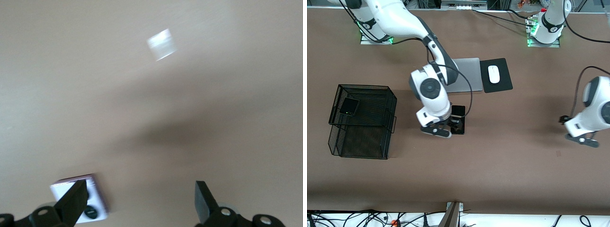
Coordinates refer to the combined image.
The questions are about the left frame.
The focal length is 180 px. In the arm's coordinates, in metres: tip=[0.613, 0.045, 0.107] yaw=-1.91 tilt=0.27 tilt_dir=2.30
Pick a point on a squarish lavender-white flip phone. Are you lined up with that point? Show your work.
Squarish lavender-white flip phone: at (98, 200)
Spot straight below the gripper: (156, 133)
Offset right in the picture: about -0.100 m
Offset up in the picture: about -0.125 m
Picture right, in the arm's axes = (cos(yaw), sin(yaw)) = (cos(-1.91), sin(-1.91)) = (-0.333, -0.943)
Picture up, in the arm's axes = (-sin(yaw), cos(yaw)) = (0.943, -0.333)
Move = offset right * picture right + offset up * picture up = -0.100 * (-0.333, -0.943) + (-0.125) * (0.943, -0.333) = (-0.085, 0.136) m
New position = tip + move = (0.613, 0.045) + (-0.085, 0.136) = (0.528, 0.181) m
Distance to move = sqrt((-0.085)^2 + 0.136^2) = 0.160 m
Lined up (within 0.02 m)? 0.160 >= 0.02, so no
